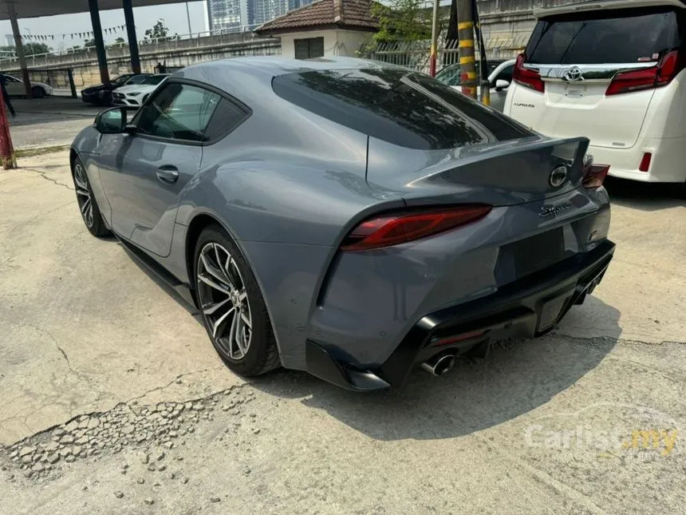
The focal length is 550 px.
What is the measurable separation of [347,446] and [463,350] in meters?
0.63

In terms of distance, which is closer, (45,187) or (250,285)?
(250,285)

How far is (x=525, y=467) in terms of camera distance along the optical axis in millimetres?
2148

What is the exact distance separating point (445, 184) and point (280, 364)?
1199 millimetres

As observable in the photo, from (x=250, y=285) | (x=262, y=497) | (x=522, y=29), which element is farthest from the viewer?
(x=522, y=29)

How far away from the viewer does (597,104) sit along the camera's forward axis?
17.8 ft

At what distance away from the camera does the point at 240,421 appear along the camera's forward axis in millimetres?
2486

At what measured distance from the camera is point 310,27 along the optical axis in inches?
771

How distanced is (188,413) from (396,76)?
84.7 inches

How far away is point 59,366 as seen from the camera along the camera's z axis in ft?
9.68

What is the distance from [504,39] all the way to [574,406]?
54.7ft

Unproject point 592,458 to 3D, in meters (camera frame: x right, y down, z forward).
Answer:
(0.99, 0.80, 2.19)

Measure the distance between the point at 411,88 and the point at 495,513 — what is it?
84.3 inches

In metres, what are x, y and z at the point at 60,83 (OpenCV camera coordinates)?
(-20.07, -12.34, 39.03)

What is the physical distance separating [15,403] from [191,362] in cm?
83

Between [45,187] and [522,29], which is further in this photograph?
[522,29]

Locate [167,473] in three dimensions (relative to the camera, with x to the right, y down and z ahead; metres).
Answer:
(-0.70, 0.86, 2.19)

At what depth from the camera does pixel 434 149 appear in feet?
7.74

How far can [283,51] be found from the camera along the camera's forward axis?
2150 centimetres

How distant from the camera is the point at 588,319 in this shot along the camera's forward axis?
331cm

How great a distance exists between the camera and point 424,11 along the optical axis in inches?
695

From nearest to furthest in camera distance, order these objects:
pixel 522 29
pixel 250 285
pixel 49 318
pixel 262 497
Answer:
1. pixel 262 497
2. pixel 250 285
3. pixel 49 318
4. pixel 522 29

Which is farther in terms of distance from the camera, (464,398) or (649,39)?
(649,39)
